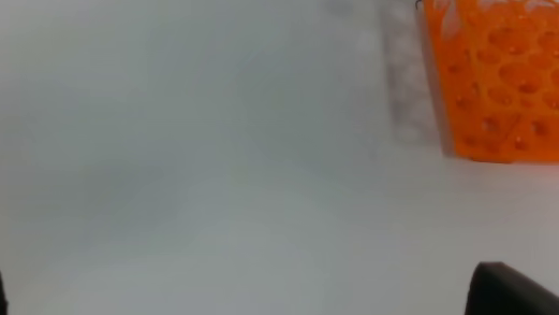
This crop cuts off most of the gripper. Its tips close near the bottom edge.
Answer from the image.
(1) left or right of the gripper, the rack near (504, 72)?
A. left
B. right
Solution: B
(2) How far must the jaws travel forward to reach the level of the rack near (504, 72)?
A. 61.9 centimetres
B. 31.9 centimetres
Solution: B
